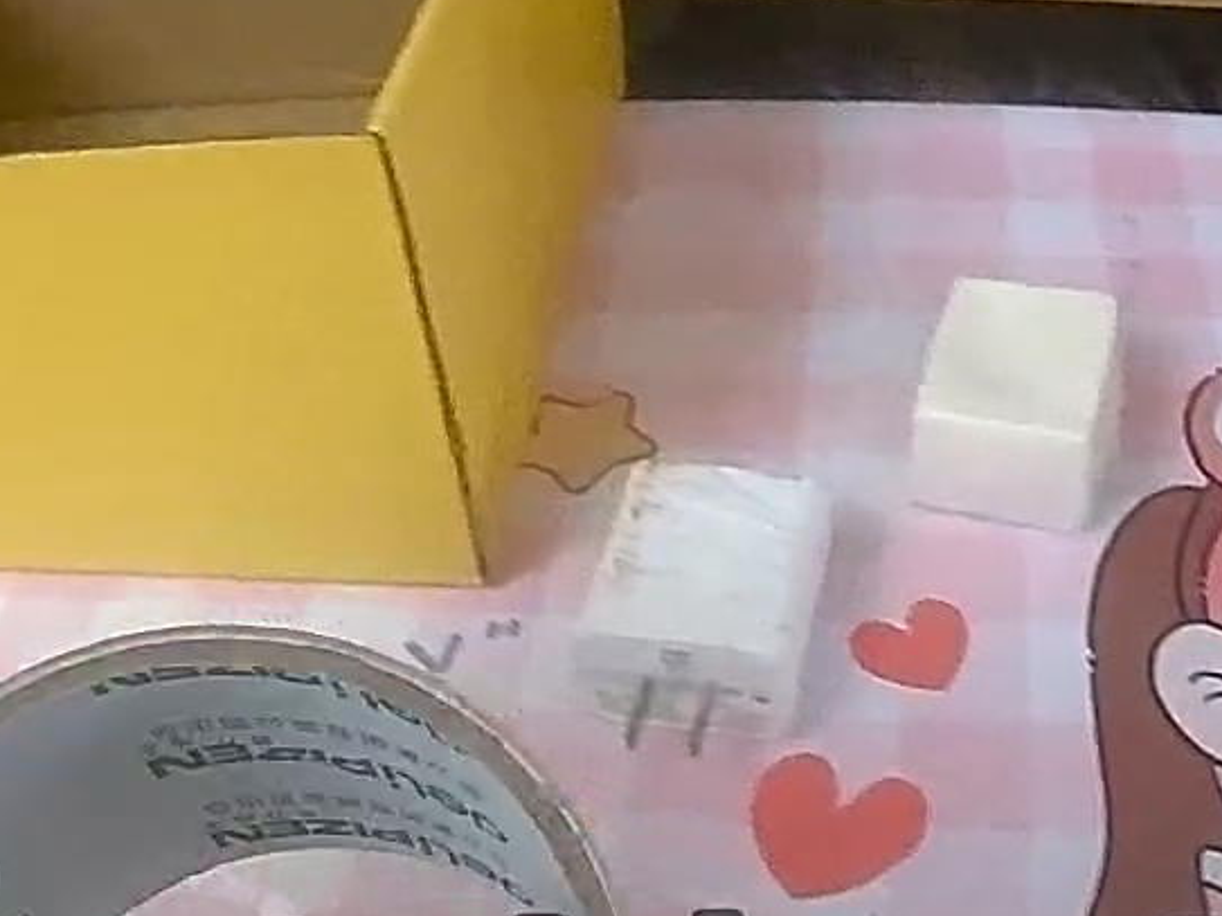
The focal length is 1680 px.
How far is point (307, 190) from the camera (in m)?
0.293
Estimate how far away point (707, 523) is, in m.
0.339
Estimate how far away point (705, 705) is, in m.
0.332
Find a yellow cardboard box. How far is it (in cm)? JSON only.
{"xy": [122, 194], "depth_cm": 29.9}
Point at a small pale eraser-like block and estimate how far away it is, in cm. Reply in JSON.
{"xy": [1022, 358], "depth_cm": 36.0}
